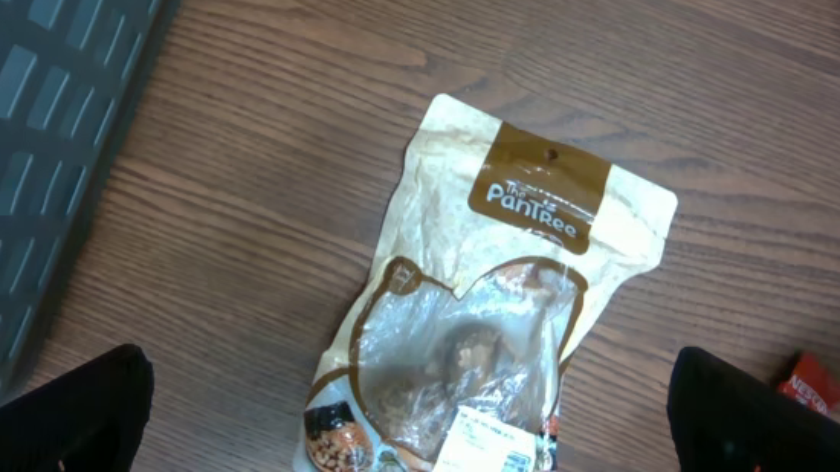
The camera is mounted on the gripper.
the beige plastic snack pouch offset from the fingertips along pointing direction - 16.4 cm.
wrist image vertical delta from the gripper axis to the small red sachet - Down by 15.9 cm.
lateral move to align with the beige plastic snack pouch - Right by 6.4 cm.
forward gap from the gripper tips along the approach axis to the small red sachet - 14.4 cm.
the small red sachet lateral displacement from the gripper axis - Right by 24.2 cm.
